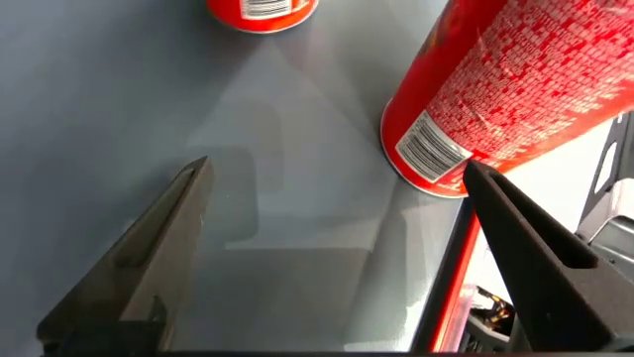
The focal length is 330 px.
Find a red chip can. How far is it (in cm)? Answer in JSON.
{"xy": [259, 16], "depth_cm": 16.4}
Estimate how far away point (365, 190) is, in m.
0.154
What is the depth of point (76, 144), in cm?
15.0
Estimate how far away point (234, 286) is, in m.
0.136
